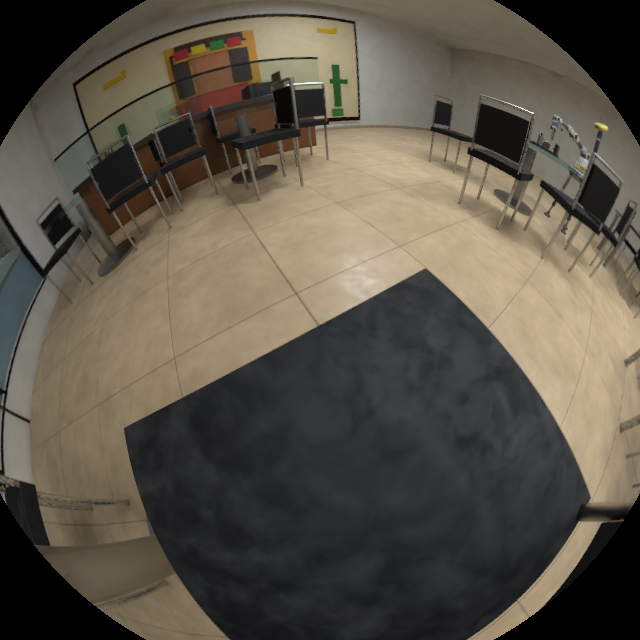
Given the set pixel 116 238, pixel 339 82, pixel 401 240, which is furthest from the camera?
pixel 339 82

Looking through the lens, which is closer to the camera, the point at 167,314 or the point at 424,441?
the point at 424,441

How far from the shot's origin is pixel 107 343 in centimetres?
85.5

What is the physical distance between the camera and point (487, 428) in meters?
0.147

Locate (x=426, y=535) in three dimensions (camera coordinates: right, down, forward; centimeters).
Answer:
(8.9, 17.9, 10.3)

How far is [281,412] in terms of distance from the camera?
0.588 ft

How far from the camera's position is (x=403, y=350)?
0.203m

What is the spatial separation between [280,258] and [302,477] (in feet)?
3.355

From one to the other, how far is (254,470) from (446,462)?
16.5 centimetres

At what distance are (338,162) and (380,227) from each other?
4.660 feet

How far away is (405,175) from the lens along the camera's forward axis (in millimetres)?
1677

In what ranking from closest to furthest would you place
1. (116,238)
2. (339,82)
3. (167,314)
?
(167,314) → (116,238) → (339,82)

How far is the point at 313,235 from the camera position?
114.3cm

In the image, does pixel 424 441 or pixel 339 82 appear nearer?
pixel 424 441

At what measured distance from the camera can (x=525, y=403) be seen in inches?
5.91

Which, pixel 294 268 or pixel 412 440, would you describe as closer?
pixel 412 440

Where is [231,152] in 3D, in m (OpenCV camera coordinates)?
(-1.158, -2.191, 2.120)

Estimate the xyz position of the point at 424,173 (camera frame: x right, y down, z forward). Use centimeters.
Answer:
(108.4, -152.0, 174.2)

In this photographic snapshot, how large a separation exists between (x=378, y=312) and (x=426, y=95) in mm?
7951

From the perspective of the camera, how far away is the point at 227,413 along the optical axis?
18.0 cm

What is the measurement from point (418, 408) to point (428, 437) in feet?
0.093

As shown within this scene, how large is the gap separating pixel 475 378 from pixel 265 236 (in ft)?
4.054

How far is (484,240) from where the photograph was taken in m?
1.076
